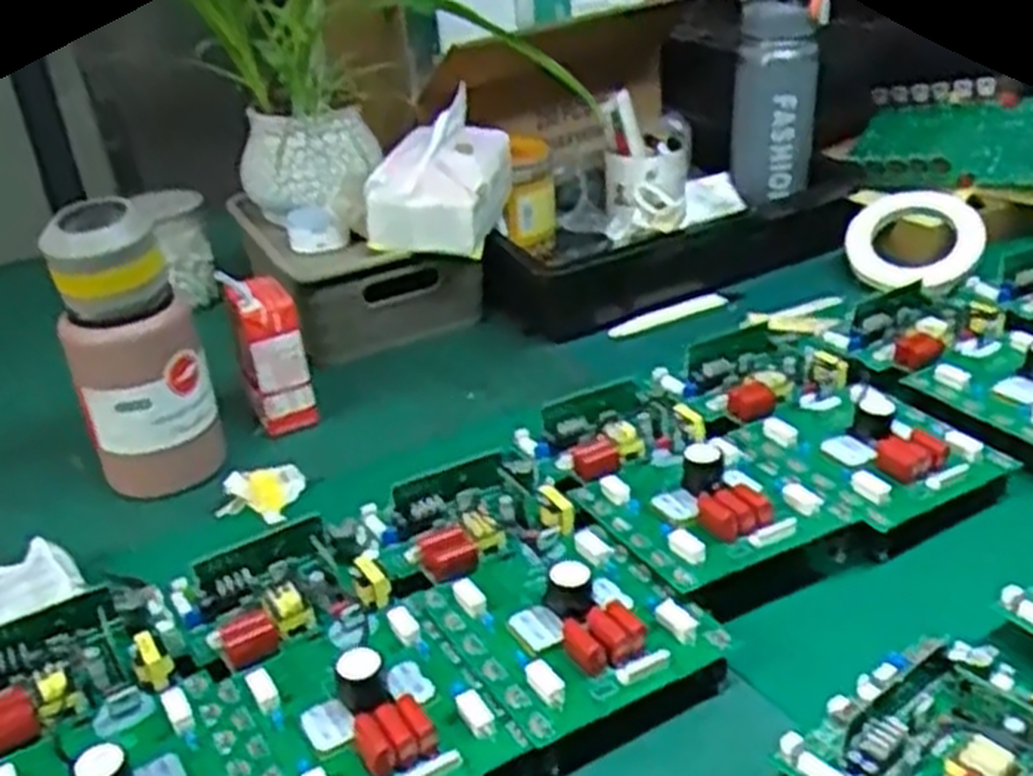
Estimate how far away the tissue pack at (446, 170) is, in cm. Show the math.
Edge pixels: (462, 81), (462, 256)
Real span ~ 15.5 cm
Span in pixels = 256 - 81 = 175 px
Focal length ~ 1060 px
Depth = focal length * real span / span in pixels = 1060 * 15.5 / 175 = 93.9 cm
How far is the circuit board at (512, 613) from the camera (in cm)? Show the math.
Edge pixels: (393, 487), (673, 716)
Real span ~ 20.6 cm
Span in pixels = sqrt((673 - 393)**2 + (716 - 487)**2) = 362 px
Depth = focal length * real span / span in pixels = 1060 * 20.6 / 362 = 60.3 cm
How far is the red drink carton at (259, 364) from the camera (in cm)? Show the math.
Edge pixels: (251, 277), (292, 432)
Real span ~ 12.4 cm
Span in pixels = sqrt((292 - 251)**2 + (432 - 277)**2) = 160 px
Depth = focal length * real span / span in pixels = 1060 * 12.4 / 160 = 82.2 cm
